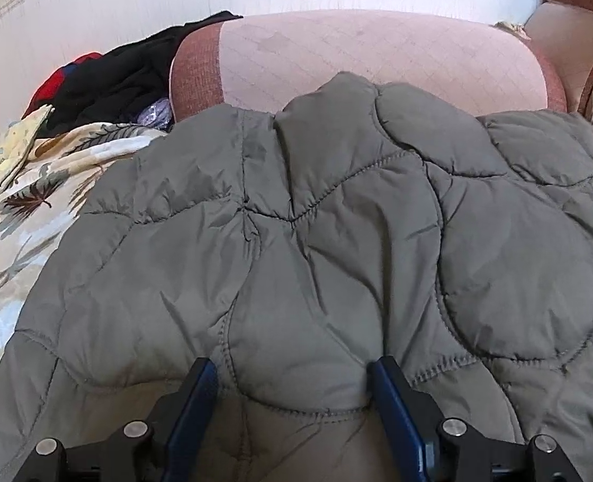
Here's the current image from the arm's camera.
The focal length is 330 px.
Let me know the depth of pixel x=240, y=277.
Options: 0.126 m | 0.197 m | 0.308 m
0.126 m
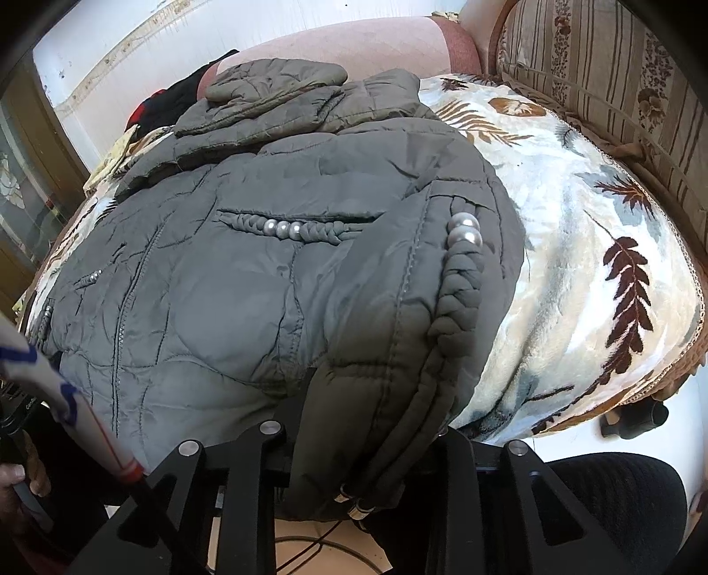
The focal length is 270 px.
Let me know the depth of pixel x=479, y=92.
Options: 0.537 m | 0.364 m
0.364 m
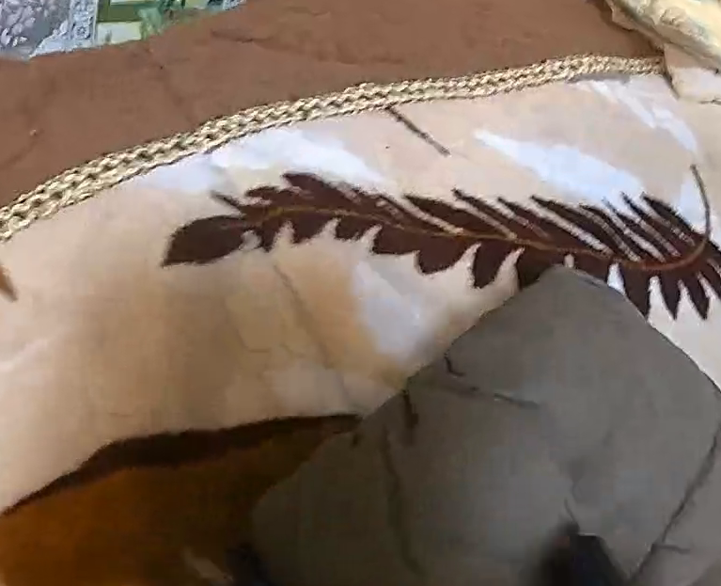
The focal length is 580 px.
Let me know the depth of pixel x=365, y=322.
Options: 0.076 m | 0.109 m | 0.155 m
0.155 m
